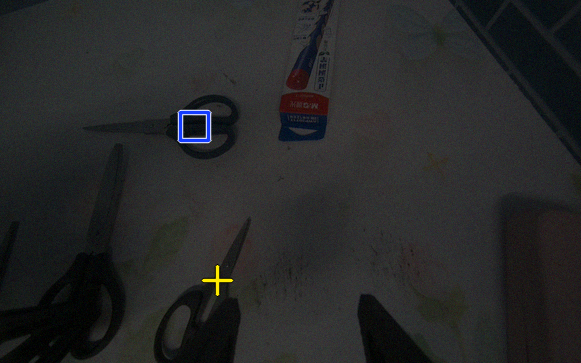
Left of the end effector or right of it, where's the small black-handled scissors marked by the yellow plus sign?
The small black-handled scissors marked by the yellow plus sign? left.

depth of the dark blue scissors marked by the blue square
It's roughly 210 mm from the lens.

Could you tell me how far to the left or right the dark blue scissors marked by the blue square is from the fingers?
I'd say 102 mm left.

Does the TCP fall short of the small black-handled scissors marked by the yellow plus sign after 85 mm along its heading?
No

